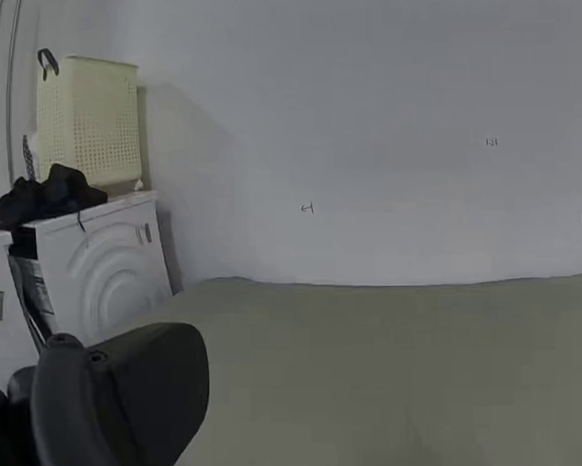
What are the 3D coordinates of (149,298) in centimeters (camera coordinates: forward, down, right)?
(134.3, 26.1, -55.4)

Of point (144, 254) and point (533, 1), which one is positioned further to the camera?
point (144, 254)

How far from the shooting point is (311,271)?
1.35m

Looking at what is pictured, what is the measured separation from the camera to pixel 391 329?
35.75 inches

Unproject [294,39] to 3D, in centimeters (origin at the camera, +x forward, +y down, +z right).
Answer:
(114.6, -67.0, -2.2)

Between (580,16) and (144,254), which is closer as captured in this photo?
(580,16)

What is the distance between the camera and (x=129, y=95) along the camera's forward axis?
1331mm

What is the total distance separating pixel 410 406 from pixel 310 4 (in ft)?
4.07

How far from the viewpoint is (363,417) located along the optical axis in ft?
1.99

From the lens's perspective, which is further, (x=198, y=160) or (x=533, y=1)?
(x=198, y=160)

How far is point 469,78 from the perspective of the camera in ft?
3.16

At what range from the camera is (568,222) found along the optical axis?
3.146 feet

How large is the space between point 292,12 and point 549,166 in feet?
3.50

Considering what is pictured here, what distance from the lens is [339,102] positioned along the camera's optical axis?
1144mm

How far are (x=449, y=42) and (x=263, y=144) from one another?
747mm

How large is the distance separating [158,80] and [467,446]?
5.216ft

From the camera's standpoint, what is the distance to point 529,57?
864 mm

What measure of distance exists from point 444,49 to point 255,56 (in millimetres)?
683

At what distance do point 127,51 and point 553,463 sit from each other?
6.395 feet

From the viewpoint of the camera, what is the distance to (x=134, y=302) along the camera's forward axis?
125.3cm

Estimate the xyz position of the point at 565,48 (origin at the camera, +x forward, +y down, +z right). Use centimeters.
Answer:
(80.4, -59.8, 87.4)
